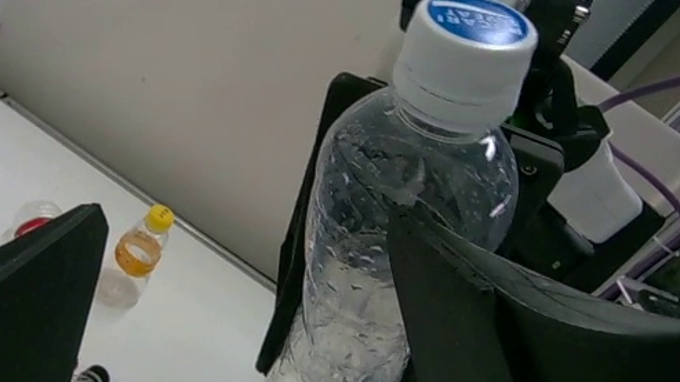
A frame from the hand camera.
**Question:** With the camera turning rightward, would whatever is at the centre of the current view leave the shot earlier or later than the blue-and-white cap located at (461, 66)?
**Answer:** earlier

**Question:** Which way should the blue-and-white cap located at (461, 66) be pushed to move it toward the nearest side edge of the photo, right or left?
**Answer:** right

